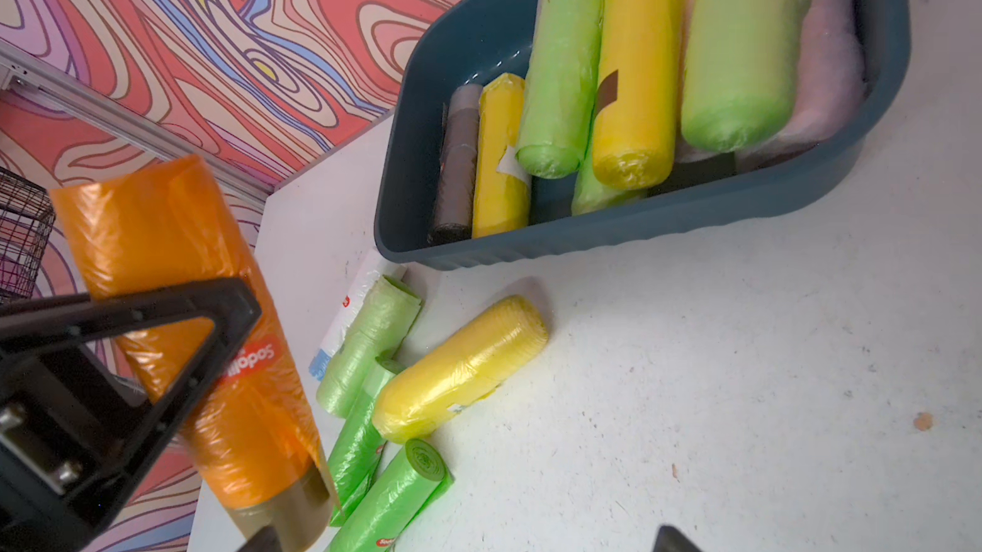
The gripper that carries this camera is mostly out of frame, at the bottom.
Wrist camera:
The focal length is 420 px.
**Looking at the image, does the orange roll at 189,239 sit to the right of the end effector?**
no

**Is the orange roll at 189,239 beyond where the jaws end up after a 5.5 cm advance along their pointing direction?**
yes

